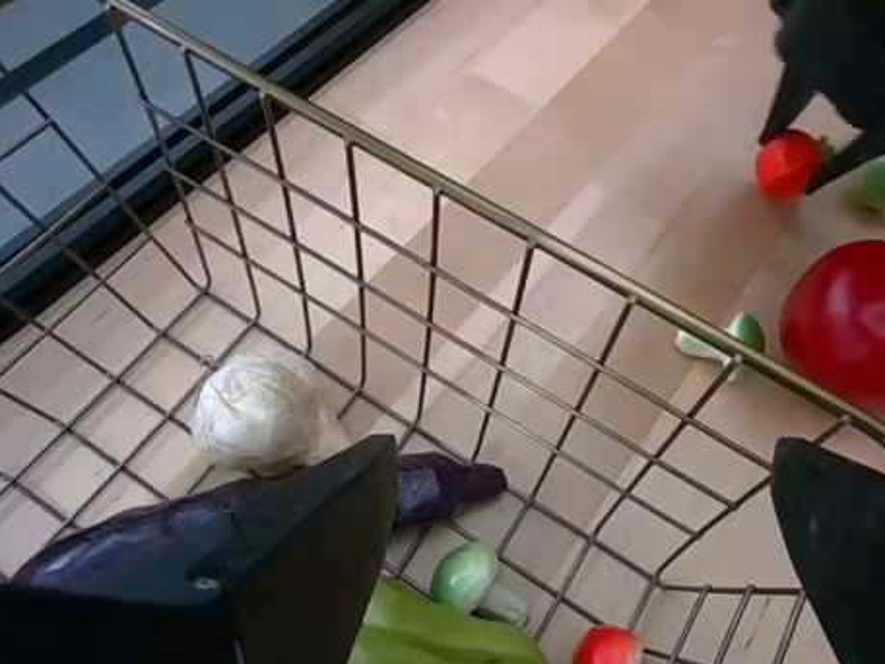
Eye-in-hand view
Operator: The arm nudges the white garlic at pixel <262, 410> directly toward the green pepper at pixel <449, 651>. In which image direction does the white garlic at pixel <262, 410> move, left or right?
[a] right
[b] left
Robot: a
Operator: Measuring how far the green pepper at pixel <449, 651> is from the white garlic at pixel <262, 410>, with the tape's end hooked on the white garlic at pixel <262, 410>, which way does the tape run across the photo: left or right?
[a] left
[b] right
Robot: b
